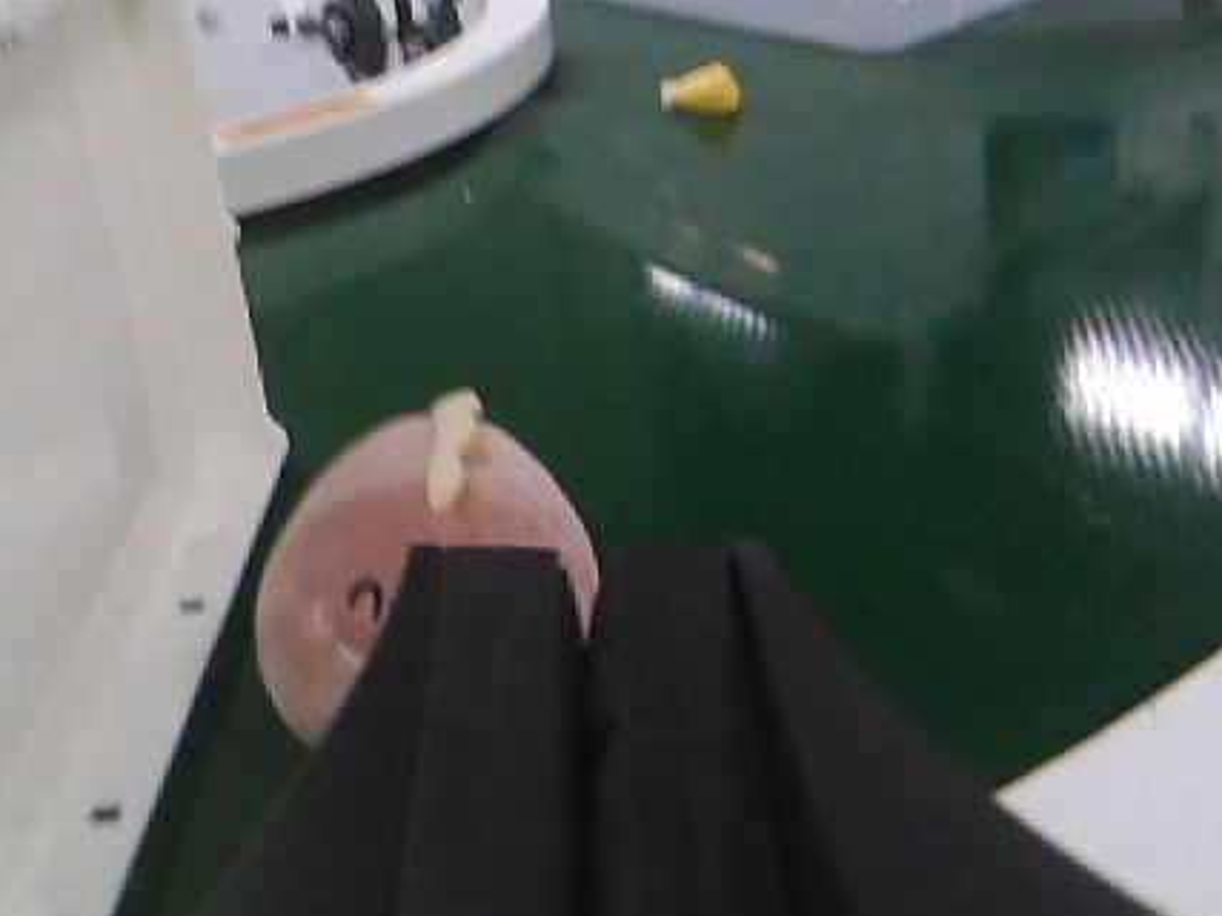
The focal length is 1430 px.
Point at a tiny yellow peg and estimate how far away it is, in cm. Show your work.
Position in the image: (699, 87)
Opposite edges: (659, 88), (739, 88)
Size in the image = 739 − 659 = 80 px
Physical size ≈ 4.7 cm
Depth = focal length × physical size ÷ size in the image = 1430 × 4.7 ÷ 80 = 84.0 cm
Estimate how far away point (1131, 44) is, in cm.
81.6
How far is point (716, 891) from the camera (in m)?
0.080
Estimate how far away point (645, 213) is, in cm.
67.5
